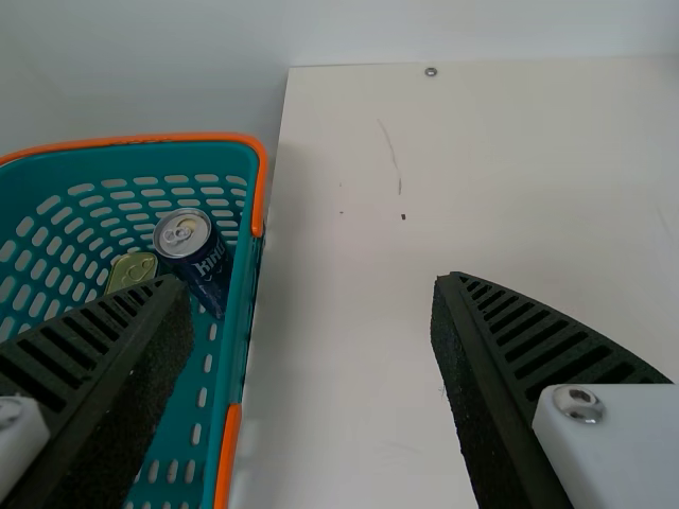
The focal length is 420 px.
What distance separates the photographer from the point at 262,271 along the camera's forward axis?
0.367 m

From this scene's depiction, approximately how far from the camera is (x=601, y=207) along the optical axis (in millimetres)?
376

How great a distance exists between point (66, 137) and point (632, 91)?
0.708 metres

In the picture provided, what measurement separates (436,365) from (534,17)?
1.276ft

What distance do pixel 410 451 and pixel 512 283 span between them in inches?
6.24

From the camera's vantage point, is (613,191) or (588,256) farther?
(613,191)

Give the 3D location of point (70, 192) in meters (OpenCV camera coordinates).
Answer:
(-0.286, -0.059, 0.436)

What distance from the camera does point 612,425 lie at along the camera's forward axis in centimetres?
6.2

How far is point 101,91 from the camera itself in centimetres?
54.1

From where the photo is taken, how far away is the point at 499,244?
1.196ft

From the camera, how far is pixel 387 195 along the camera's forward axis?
0.399 m

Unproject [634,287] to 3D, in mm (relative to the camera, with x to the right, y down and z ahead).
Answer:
(243, 33, 336)

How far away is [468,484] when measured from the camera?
27.5 cm

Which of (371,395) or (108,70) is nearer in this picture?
(371,395)

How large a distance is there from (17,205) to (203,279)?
194mm

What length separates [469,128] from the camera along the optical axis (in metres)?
0.435

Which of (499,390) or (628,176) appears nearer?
(499,390)

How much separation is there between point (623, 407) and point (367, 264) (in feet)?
0.984

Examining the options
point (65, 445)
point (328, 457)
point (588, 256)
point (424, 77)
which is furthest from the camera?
point (424, 77)

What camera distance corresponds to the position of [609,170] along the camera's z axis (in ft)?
1.302

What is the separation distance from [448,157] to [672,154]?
21.6 centimetres

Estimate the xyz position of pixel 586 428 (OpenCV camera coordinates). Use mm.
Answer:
(37, 27, 62)

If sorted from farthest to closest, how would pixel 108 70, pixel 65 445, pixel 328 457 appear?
pixel 108 70
pixel 328 457
pixel 65 445
